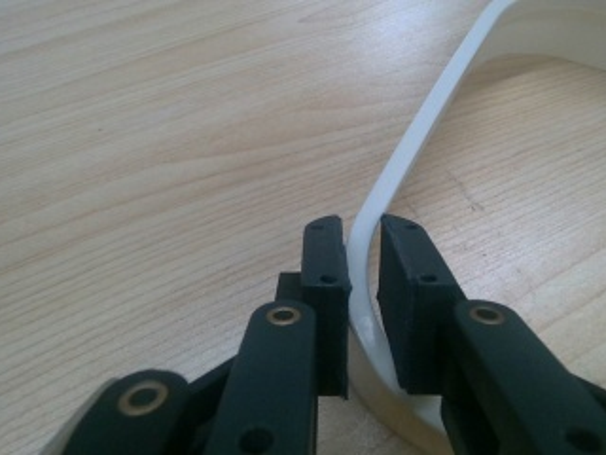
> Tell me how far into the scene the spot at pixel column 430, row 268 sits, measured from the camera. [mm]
80 mm
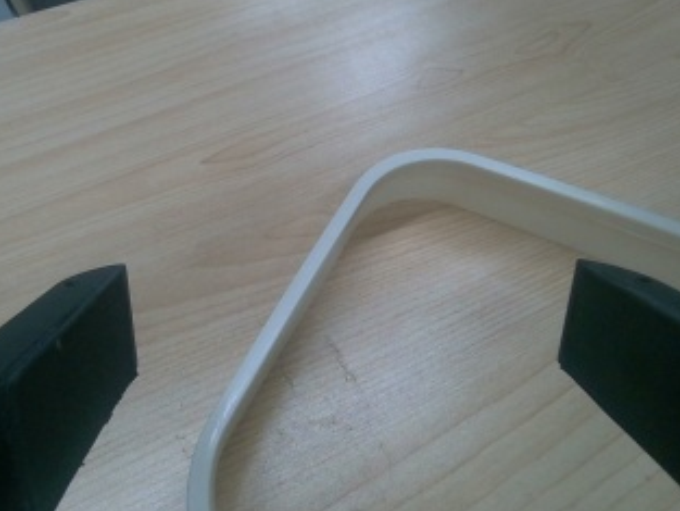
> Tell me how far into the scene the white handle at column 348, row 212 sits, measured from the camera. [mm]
175 mm
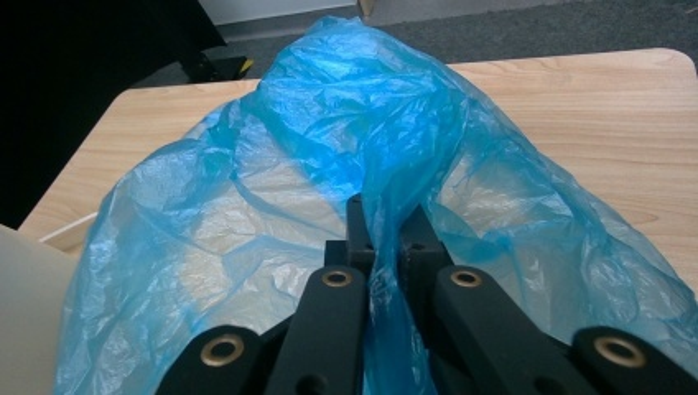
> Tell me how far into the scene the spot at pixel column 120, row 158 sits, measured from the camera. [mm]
529 mm
